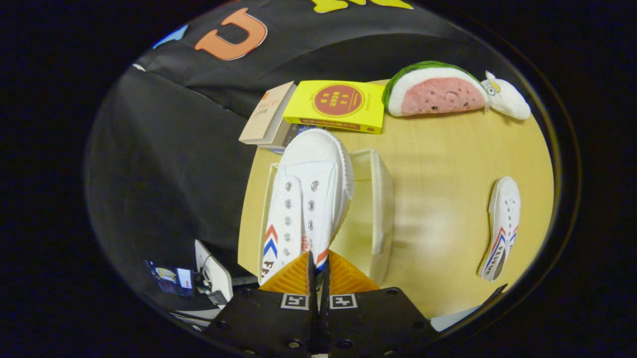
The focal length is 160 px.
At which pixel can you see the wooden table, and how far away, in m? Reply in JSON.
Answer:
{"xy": [448, 209], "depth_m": 0.244}

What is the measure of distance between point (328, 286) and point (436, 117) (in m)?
0.449

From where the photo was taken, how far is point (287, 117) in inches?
15.57

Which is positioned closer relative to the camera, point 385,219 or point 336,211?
point 336,211

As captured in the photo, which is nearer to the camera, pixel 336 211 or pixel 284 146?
pixel 336 211

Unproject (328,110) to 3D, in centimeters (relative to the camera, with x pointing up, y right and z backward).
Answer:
(21.2, 1.3, -36.9)

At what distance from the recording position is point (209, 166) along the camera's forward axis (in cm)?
70.7

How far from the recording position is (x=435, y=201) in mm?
264

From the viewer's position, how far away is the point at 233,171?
826 mm

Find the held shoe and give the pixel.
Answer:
(306, 199)

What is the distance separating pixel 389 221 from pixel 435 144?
0.237m

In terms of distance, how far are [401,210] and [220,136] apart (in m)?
0.921

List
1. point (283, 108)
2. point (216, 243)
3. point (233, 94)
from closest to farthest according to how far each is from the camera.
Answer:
point (283, 108) < point (233, 94) < point (216, 243)

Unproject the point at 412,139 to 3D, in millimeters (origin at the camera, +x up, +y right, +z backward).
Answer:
(116, 211, -325)

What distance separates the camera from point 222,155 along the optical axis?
0.755 meters

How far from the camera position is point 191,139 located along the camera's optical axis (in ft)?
1.943

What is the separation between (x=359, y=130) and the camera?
0.374m

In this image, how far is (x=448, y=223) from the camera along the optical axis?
23.5 cm

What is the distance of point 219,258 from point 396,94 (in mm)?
1241
